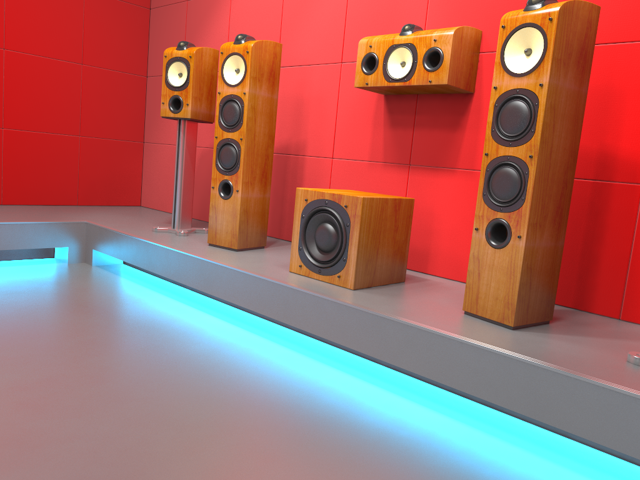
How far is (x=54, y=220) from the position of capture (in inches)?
127

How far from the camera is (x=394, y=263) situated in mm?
2293

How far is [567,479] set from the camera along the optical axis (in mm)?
1377

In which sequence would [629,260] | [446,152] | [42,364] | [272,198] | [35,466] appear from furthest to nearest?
1. [272,198]
2. [446,152]
3. [629,260]
4. [42,364]
5. [35,466]

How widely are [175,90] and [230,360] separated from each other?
169 centimetres

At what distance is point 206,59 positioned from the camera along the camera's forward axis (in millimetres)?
3051

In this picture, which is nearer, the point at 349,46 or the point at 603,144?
the point at 603,144

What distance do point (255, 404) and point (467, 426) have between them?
2.05 ft

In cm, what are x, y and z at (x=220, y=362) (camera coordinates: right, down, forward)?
(-35, 43, 194)

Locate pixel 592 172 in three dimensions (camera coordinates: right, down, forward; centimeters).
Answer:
(103, -25, 209)

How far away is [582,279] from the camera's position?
2.13 m

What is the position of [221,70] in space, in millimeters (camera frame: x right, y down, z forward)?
(-480, -825, 2705)

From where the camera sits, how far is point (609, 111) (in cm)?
204

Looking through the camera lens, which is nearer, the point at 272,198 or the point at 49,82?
the point at 272,198

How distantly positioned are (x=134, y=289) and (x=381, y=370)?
1445 mm

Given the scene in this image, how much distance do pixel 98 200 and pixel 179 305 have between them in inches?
76.5

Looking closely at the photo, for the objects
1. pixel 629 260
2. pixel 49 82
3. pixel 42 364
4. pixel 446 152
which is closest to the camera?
pixel 42 364

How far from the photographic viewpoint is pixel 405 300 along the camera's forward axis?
2.04 m

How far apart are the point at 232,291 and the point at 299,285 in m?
0.37

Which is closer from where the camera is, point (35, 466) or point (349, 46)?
point (35, 466)

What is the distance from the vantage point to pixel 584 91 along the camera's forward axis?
5.85 ft

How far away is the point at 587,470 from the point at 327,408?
710 millimetres

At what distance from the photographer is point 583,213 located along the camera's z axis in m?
2.12
